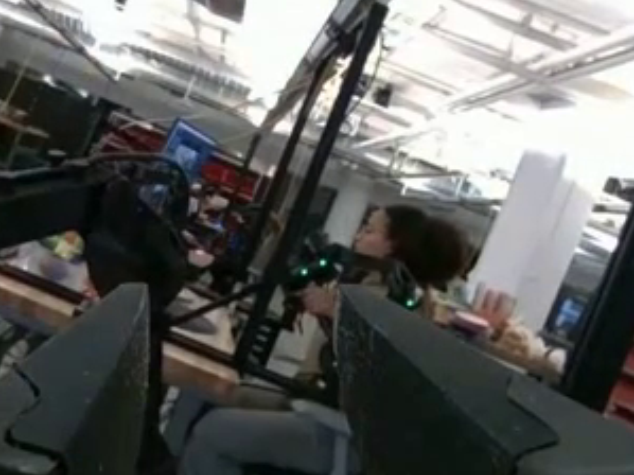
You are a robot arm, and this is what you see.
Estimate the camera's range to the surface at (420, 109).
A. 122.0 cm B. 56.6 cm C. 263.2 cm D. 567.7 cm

D

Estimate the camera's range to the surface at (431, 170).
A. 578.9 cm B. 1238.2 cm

A

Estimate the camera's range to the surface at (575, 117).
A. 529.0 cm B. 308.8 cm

A

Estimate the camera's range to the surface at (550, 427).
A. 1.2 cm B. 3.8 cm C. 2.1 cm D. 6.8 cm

D

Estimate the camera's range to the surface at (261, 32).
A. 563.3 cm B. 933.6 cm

A

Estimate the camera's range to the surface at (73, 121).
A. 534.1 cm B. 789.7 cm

A

